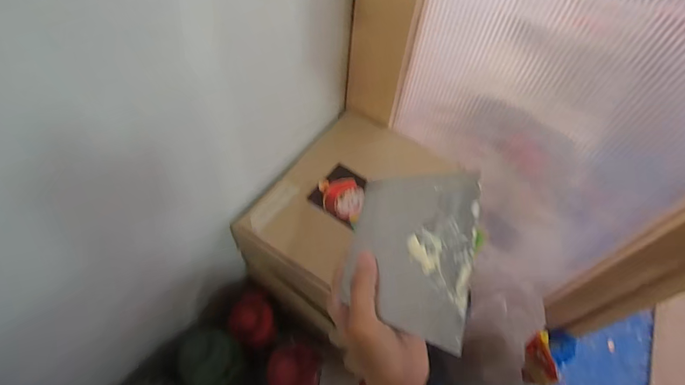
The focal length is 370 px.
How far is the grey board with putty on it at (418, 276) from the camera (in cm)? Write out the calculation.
Edges: (456, 172), (456, 356)
True size: about 15.3 cm
Size in the image = 356 - 172 = 184 px
Depth = focal length * true size / size in the image = 370 * 15.3 / 184 = 30.8 cm
